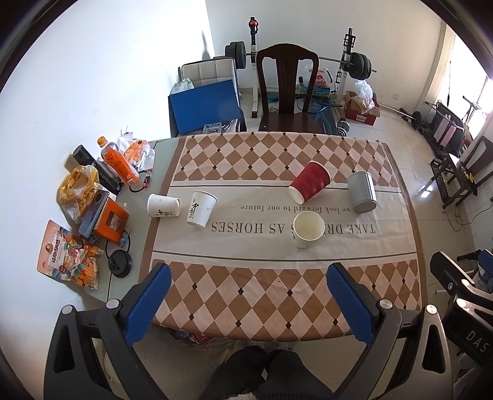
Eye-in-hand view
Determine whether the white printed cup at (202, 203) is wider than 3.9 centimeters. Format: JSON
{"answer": true}
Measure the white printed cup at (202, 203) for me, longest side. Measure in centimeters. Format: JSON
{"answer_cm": 10.0}
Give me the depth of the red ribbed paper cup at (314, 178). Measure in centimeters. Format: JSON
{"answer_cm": 51.0}
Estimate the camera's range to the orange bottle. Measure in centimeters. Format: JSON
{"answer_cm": 48.9}
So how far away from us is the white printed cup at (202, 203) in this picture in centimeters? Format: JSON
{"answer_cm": 51.3}
